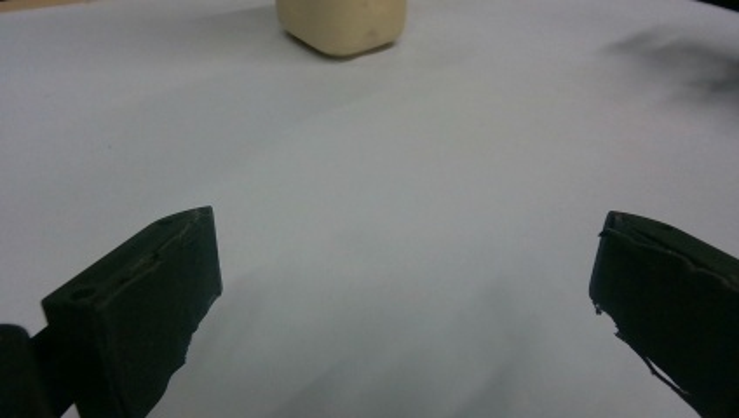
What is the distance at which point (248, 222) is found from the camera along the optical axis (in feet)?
0.55

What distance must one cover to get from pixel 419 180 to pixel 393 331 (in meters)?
0.09

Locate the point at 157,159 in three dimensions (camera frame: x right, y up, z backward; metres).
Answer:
(-0.108, 0.025, -0.191)

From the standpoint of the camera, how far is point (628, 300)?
7.7cm

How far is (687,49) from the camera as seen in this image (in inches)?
14.12

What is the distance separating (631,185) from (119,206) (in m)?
0.26

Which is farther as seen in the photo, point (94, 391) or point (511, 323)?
point (511, 323)

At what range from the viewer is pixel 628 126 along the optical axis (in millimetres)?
254

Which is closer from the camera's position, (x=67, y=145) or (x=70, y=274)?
(x=70, y=274)

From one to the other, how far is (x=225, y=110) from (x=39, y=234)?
4.40 inches

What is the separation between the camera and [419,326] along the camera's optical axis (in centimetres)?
14.1

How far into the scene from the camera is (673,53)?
34.9cm

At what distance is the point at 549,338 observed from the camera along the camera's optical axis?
0.14 meters

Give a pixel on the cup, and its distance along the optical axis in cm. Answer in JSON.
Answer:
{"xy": [342, 23], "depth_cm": 26.1}

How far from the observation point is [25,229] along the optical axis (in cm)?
15.6

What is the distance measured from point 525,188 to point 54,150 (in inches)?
9.55

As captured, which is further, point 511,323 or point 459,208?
point 459,208

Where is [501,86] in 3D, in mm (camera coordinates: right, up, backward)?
(97, 91, -278)
